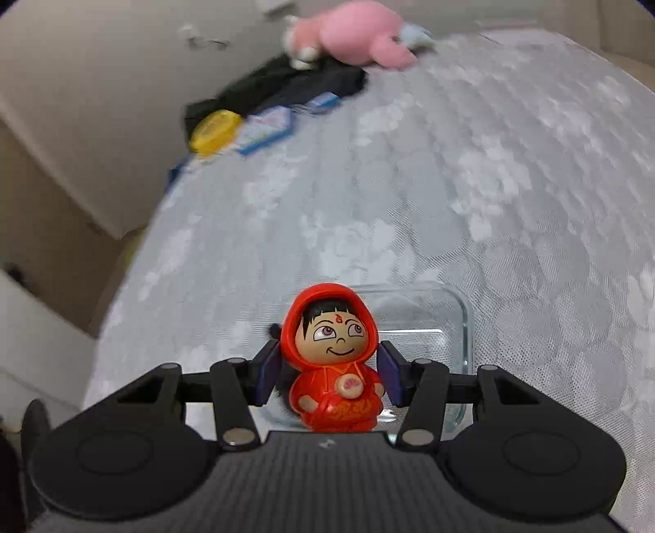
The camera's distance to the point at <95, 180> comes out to 1510 mm.
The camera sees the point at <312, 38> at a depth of 747 mm.
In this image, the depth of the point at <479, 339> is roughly 271 mm.
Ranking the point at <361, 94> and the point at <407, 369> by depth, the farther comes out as the point at <361, 94>.
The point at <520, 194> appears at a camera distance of 339 mm.
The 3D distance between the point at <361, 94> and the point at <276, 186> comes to 360 mm.
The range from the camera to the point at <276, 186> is 535 mm.
